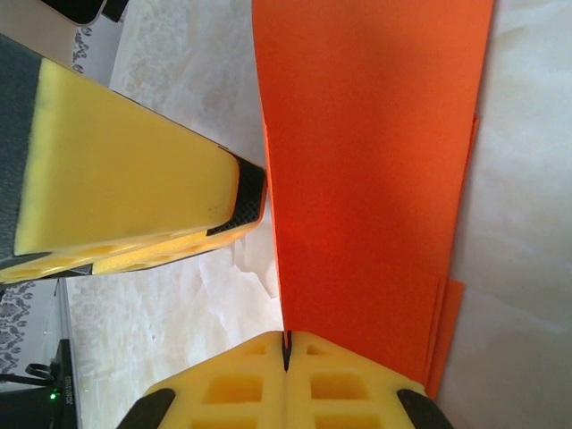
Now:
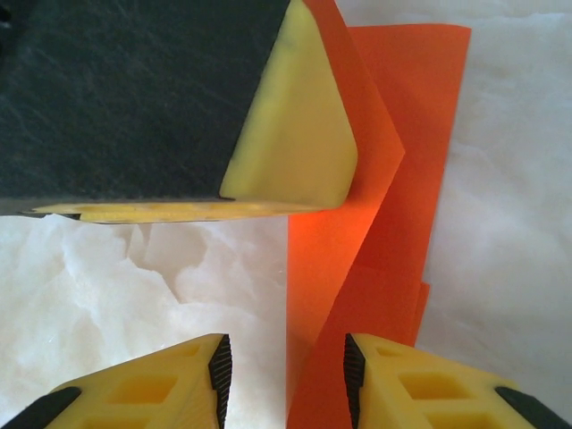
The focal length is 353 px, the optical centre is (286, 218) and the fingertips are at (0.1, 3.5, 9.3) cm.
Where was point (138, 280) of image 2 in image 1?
[242, 283]
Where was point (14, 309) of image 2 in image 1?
[182, 321]
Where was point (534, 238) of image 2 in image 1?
out of view
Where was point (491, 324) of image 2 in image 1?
out of view
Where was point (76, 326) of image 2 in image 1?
[213, 329]
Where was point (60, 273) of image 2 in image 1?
[200, 287]
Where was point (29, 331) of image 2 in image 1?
[190, 336]
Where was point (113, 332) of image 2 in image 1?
[233, 330]
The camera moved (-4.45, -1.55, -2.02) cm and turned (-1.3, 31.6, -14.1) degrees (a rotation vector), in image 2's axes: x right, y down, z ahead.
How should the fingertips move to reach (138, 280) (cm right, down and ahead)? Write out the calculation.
In image 1: (242, 283)
Lens distortion: small
With the camera's turn undone = (242, 283) rotated by (1.3, -31.6, 14.1) degrees = (-14, 247)
Parallax in x = -14 − 138 = -152 px
Pixels from centre = -14 − 286 = -300 px
Depth = (focal length × move right − pixels from centre × move ahead) / parallax = (353 × (-4.45) − (-300) × (-2.02)) / (-152) = (-1570.85 − 606) / (-152) = -2176.85 / (-152) = 14.3 cm
Right of the camera = (x − centre x) × depth / focal length = (138 − 286) × 14.3 / 353 = -6.0 cm
Down from the camera = (y − centre y) × depth / focal length = (280 − 218) × 14.3 / 353 = 2.5 cm
Offset = (right, down, depth) − fingertips = (-6.0, 2.5, 14.3) − (0.1, 3.5, 9.3) = (-6.1, -1.0, 5.0) cm
Between the fingers? no
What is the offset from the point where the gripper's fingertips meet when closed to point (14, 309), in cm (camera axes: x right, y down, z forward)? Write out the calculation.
In image 1: (182, 321)
Lens distortion: small
With the camera's turn undone = (182, 321) rotated by (1.3, -31.6, 14.1) degrees = (-140, 285)
Parallax in x = -140 − 14 = -154 px
Pixels from centre = -140 − 286 = -426 px
Depth = (focal length × move right − pixels from centre × move ahead) / parallax = (353 × (-4.45) − (-426) × (-2.02)) / (-154) = (-1570.85 − 860.52) / (-154) = -2431.37 / (-154) = 15.8 cm
Right of the camera ≈ -12.3 cm
Down from the camera ≈ 4.2 cm
Offset = (right, down, depth) − fingertips = (-12.3, 4.2, 15.8) − (0.1, 3.5, 9.3) = (-12.4, 0.7, 6.5) cm
Between the fingers? no
